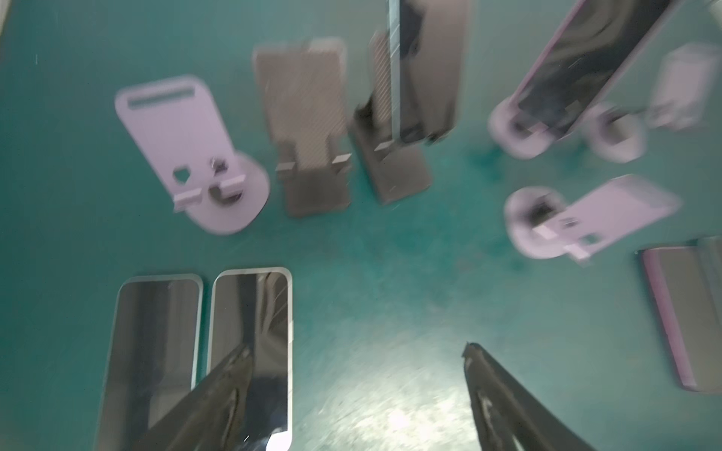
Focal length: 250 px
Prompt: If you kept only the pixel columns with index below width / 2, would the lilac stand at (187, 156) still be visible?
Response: Yes.

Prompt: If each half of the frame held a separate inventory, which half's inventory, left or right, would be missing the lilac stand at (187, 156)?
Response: Right.

